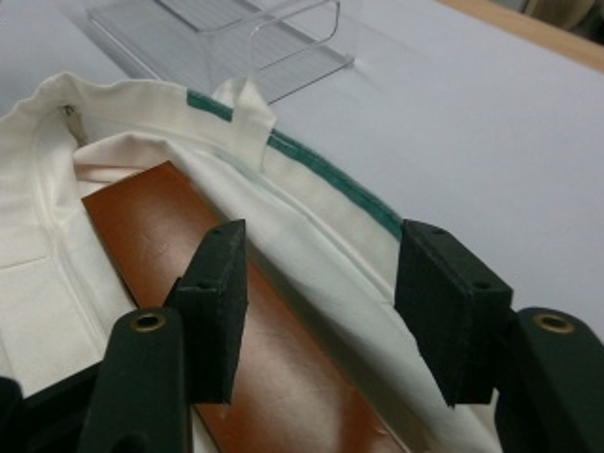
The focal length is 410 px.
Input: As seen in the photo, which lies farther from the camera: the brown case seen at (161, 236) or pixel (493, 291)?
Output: the brown case seen at (161, 236)
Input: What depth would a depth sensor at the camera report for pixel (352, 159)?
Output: 29.2 cm
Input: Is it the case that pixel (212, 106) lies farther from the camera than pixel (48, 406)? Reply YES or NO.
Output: YES
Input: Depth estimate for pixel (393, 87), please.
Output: 34.8 cm
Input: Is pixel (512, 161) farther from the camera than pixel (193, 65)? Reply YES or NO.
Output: NO
